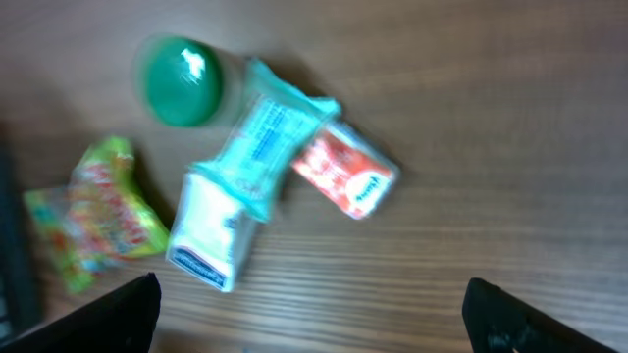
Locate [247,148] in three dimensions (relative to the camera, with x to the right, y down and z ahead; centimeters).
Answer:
(-5.3, -2.2, 26.7)

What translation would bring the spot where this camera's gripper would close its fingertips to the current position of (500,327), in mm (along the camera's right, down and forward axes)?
(46, 2, -19)

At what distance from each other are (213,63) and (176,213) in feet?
0.649

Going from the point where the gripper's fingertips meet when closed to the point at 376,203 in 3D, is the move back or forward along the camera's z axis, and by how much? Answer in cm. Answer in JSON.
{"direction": "forward", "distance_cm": 18.8}

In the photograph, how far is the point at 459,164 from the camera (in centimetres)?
25.7

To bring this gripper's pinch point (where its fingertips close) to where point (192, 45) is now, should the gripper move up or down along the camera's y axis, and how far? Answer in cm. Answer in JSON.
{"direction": "up", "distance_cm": 12.6}

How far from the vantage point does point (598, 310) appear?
9.55 inches

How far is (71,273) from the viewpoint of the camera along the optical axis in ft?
1.261

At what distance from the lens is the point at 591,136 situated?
226 millimetres

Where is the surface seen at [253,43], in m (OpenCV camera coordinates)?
(-0.054, -0.123, 0.296)

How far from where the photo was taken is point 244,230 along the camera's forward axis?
0.316 meters

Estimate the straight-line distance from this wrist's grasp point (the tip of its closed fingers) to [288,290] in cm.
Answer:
24.8

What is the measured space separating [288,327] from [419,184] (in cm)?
20.3

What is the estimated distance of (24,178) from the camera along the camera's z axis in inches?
17.05

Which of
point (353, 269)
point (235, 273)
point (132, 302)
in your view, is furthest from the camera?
point (235, 273)

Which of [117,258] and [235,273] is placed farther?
[117,258]

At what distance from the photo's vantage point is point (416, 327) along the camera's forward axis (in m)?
0.291

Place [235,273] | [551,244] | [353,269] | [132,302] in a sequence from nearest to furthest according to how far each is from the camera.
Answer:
1. [132,302]
2. [551,244]
3. [353,269]
4. [235,273]

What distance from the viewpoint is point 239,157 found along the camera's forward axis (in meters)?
0.269

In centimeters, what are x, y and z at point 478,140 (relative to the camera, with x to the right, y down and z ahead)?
(13.2, -2.7, 25.0)

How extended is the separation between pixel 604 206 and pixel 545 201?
3.7 centimetres

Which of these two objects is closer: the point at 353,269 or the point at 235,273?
the point at 353,269

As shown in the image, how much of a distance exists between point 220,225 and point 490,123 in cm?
25.1

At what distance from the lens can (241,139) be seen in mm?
264

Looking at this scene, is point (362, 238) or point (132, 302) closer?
point (132, 302)

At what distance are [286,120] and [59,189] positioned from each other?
1.022ft

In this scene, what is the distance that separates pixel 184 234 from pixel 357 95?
22.2 cm
